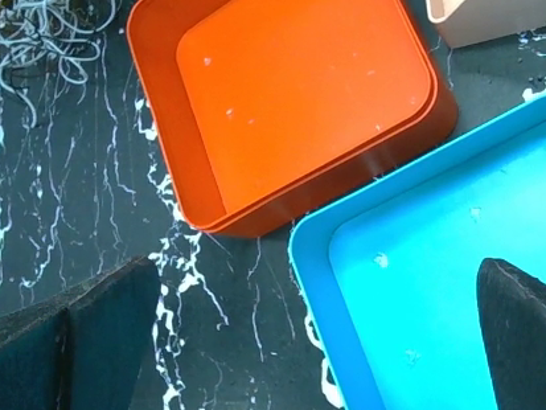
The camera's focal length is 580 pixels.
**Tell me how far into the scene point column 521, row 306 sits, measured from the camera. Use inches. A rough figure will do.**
Roughly 4 in.

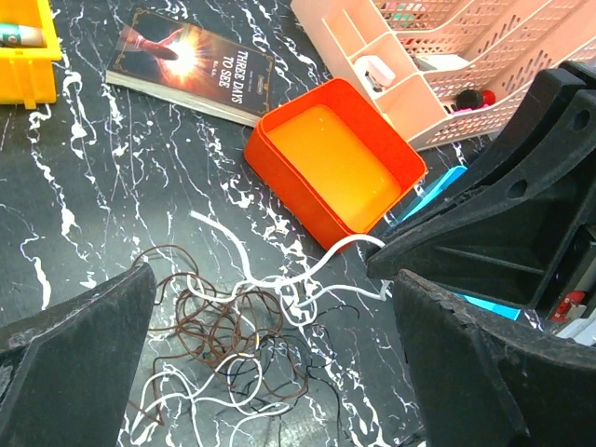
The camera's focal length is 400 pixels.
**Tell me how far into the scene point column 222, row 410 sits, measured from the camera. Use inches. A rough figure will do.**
Roughly 15 in.

